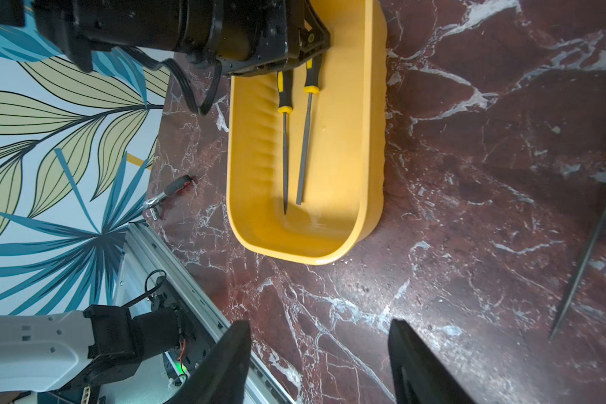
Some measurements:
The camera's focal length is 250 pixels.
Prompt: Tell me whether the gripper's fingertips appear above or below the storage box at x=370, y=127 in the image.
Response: below

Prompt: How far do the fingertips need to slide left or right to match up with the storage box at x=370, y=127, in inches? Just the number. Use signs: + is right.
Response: 1.4

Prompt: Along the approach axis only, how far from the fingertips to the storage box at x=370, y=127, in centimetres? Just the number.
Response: 11.3

